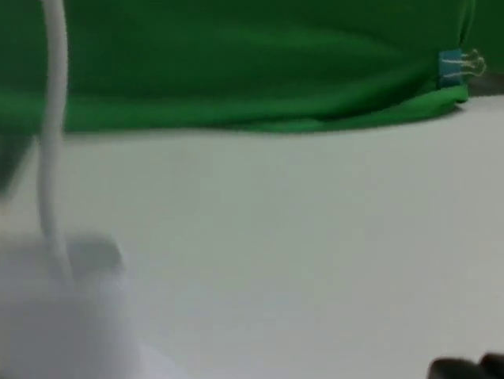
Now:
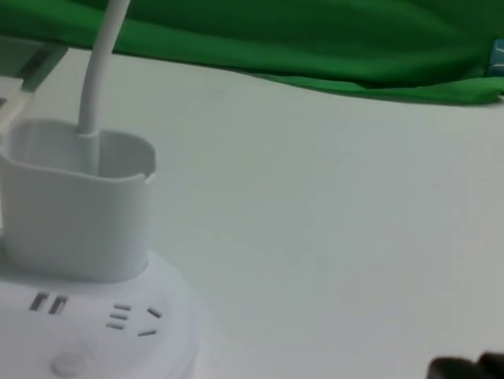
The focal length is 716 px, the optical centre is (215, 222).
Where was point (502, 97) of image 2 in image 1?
[458, 104]
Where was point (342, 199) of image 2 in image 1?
[322, 244]
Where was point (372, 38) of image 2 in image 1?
[321, 74]
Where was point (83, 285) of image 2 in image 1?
out of view
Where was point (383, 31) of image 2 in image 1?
[330, 66]
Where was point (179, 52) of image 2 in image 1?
[140, 125]
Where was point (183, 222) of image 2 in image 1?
[171, 302]
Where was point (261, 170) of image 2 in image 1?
[238, 230]
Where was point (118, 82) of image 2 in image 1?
[87, 168]
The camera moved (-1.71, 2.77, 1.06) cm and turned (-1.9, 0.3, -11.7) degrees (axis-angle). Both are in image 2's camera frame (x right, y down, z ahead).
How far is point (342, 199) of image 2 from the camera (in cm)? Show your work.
In image 1: (322, 244)
Lens distortion: small
Corrected for the turn = (322, 244) rotated by (1.9, -0.3, 11.7) degrees = (314, 241)
Shift in y = 241 - 199 = 42 px
Pixels from centre = 241 - 222 = 19 px
Depth = (focal length * move down - pixels from centre * move ahead) / shift = (716 * 2.77 - 19 * 1.06) / 42 = (1983.32 - 20.14) / 42 = 1963.18 / 42 = 46.7 cm
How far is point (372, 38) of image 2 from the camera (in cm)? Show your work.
In image 1: (321, 74)
Lens distortion: small
Corrected for the turn = (321, 74) rotated by (1.9, -0.3, 11.7) degrees = (348, 74)
Shift in y = 74 - 38 = 36 px
Pixels from centre = 74 - 222 = -148 px
Depth = (focal length * move down - pixels from centre * move ahead) / shift = (716 * 2.77 - (-148) * 1.06) / 36 = (1983.32 - (-156.88)) / 36 = 2140.2 / 36 = 59.4 cm
